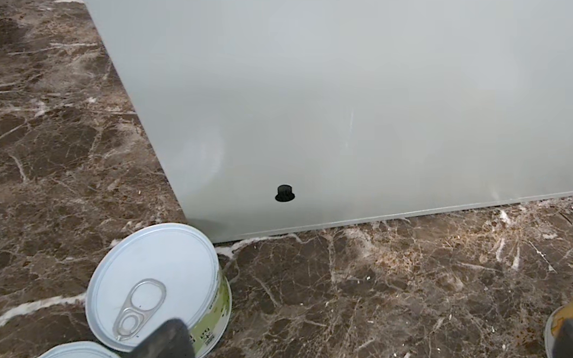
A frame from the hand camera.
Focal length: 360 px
what is distance of the spot at pixel (323,288) to the camera
Answer in millimeters. Tell me briefly. 315 millimetres, roughly.
need distance the spot at pixel (425,281) to the spot at pixel (323,288)
Answer in millimeters. Tell me briefly. Just about 89 millimetres.
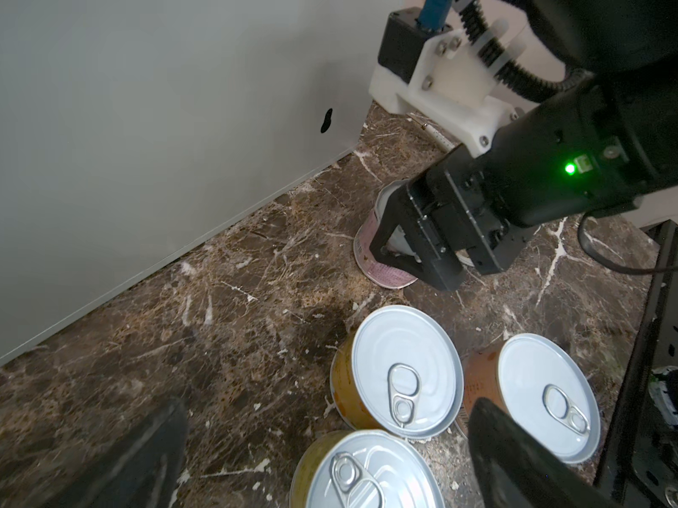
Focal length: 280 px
what is distance of the spot at pixel (92,20) to the camera
Answer in millimeters. Tell me briefly. 102 millimetres, roughly.
need distance the spot at pixel (635,471) to the spot at pixel (275,168)
Answer in millimeters. Tell me briefly. Just about 388 millimetres.
